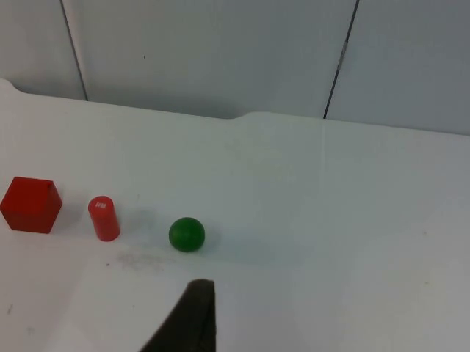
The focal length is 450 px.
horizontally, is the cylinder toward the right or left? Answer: left
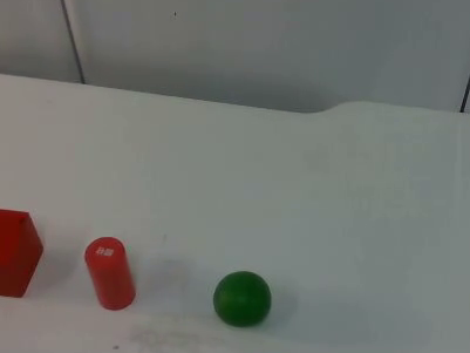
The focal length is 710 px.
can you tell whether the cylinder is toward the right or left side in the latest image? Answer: left
